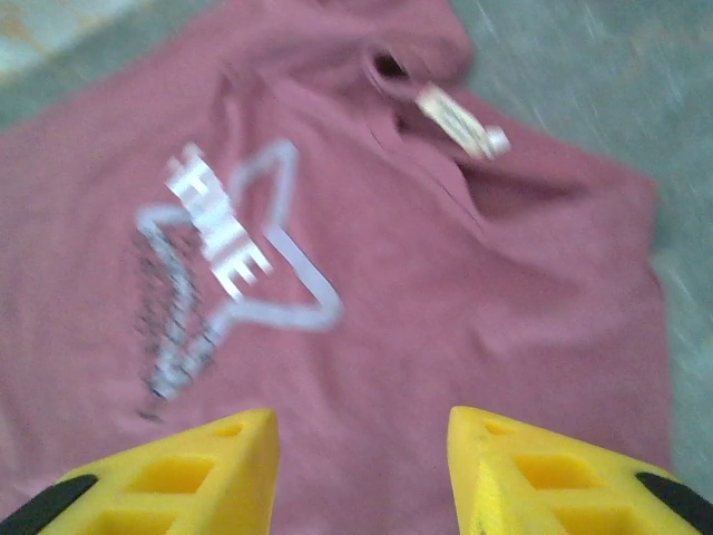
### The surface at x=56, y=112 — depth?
0.424 m

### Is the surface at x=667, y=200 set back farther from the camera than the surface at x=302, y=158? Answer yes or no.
no

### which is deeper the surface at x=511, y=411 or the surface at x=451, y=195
the surface at x=451, y=195

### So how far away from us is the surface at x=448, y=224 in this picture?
0.232 m

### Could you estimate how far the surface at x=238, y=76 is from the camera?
0.333 m

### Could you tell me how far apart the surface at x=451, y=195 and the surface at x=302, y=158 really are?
0.105 m

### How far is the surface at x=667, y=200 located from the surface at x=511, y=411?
0.119 m

